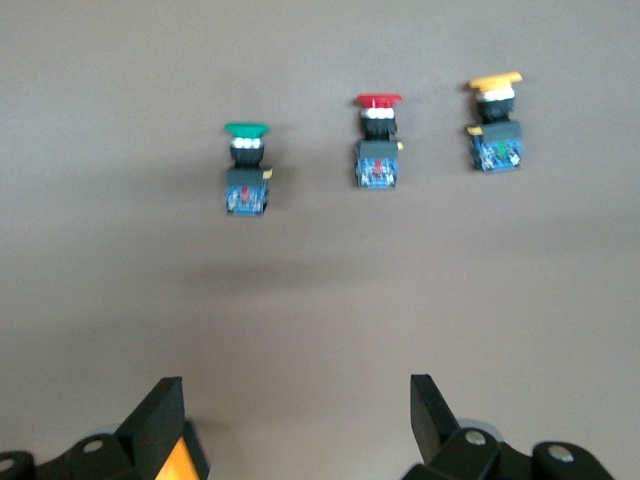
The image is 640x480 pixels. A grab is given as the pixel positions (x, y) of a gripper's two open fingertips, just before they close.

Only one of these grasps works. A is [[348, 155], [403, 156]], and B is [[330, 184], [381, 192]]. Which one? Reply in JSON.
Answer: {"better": "A", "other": "finger_hits_object"}

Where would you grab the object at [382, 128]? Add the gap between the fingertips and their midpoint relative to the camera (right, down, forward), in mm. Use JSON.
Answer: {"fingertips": [[344, 142], [409, 141]], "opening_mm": 57, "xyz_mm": [48, -87, 339]}

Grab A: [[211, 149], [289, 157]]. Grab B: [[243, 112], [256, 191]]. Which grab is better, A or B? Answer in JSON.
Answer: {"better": "A", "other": "finger_hits_object"}

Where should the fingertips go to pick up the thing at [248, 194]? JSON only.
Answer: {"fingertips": [[220, 166], [283, 170]]}

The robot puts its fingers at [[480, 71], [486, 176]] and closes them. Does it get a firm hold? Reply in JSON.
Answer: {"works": true}

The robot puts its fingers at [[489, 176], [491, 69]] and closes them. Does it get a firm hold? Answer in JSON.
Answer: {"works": true}

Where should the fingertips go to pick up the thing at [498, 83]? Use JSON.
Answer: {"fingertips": [[454, 130], [522, 119]]}

